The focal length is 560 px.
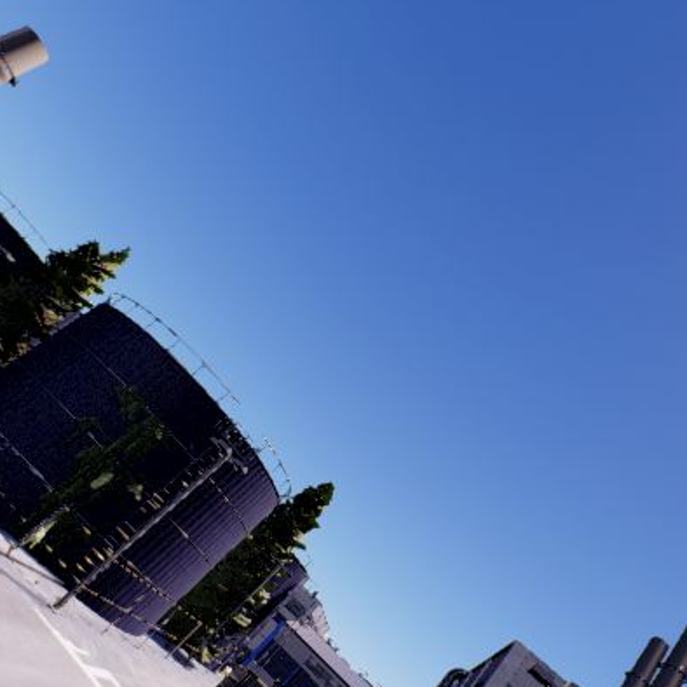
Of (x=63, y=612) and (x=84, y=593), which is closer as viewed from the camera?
(x=63, y=612)

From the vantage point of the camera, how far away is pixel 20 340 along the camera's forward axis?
1539 inches

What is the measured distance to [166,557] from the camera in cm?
3141

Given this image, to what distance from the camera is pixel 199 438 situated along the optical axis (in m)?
32.1

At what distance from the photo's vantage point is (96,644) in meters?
24.1

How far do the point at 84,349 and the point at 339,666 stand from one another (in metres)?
62.7

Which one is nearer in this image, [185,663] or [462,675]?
[185,663]

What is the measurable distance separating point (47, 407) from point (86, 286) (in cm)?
1126

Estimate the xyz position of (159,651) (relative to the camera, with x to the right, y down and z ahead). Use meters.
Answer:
(-12.34, 20.81, 35.28)

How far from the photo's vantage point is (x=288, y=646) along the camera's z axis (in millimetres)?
71831

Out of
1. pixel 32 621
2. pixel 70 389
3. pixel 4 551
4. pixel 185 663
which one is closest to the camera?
pixel 32 621

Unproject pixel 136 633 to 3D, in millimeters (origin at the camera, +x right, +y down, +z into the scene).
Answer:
(-12739, 18087, 32684)

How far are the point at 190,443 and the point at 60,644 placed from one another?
1290 centimetres

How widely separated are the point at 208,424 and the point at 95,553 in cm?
904

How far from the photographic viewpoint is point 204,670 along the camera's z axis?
4522 centimetres

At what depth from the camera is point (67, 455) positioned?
29.5 m

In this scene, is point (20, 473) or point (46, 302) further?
point (46, 302)

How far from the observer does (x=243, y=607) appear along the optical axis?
4387cm

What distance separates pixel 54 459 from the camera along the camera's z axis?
1155 inches

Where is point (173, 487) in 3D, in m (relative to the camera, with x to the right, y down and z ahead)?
(-9.59, 8.40, 31.16)

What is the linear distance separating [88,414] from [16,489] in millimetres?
5055

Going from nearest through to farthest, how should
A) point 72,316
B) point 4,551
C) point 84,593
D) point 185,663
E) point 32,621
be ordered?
point 32,621, point 4,551, point 84,593, point 185,663, point 72,316

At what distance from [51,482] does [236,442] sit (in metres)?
9.74
